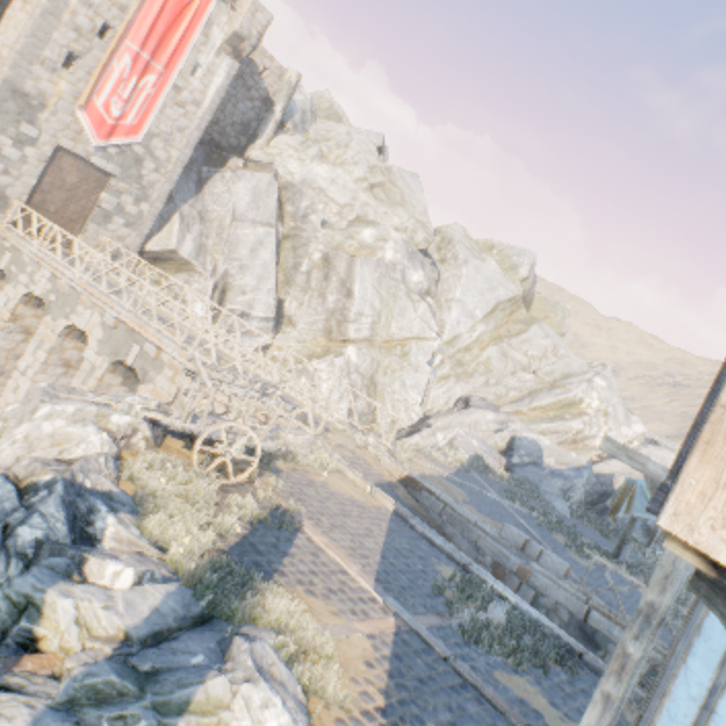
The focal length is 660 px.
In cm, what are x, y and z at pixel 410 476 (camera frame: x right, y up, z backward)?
(158, -333, -2051)

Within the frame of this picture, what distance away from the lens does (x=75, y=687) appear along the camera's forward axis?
576 cm

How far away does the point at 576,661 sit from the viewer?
40.1 feet

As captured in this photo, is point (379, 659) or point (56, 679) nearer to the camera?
point (56, 679)

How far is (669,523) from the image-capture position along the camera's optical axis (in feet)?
7.38

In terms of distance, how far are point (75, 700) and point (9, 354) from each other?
81.1 ft

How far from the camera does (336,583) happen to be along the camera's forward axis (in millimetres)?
11064

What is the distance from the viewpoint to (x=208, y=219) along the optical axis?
3663cm

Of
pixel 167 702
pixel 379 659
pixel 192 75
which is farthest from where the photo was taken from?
pixel 192 75

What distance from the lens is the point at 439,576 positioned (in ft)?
42.2

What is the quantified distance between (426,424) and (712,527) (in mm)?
34218

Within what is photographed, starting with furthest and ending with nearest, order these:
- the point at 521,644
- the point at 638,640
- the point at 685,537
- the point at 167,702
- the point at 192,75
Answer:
the point at 192,75
the point at 521,644
the point at 638,640
the point at 167,702
the point at 685,537

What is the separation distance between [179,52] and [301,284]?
14.4m

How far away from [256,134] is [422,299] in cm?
1403

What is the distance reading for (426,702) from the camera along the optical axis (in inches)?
352

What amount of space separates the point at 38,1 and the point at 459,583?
2631cm

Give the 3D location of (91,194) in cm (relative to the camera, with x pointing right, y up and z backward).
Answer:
(-1213, 786, -3068)

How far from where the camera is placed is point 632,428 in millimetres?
35988

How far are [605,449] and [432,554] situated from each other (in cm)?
769

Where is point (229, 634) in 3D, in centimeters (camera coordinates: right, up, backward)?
(-138, -288, -765)

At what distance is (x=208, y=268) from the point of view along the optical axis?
119ft

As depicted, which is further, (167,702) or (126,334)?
(126,334)

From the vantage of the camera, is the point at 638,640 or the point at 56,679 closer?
the point at 56,679
